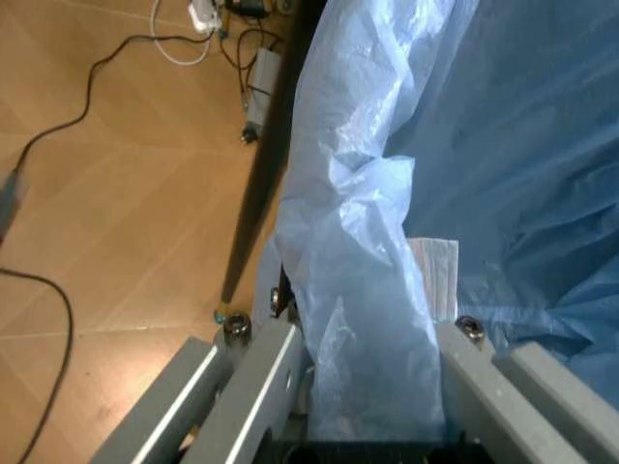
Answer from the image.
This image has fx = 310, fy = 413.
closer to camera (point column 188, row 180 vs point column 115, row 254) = point column 115, row 254
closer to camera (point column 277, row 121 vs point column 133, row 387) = point column 277, row 121
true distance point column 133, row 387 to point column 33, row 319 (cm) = 24.4
